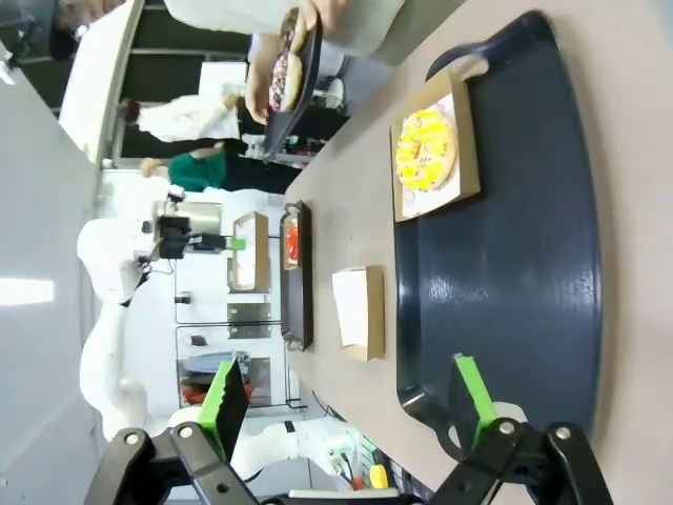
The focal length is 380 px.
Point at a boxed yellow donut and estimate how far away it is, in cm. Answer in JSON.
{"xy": [435, 174], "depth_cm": 37.9}
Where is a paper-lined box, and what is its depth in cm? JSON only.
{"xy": [355, 286], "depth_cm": 61.9}
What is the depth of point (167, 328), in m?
3.784
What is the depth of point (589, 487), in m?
0.063
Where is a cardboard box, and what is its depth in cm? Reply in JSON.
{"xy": [250, 226], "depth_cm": 71.7}
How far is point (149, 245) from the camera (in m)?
0.676
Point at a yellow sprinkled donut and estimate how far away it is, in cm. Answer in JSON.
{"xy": [426, 144], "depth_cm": 38.8}
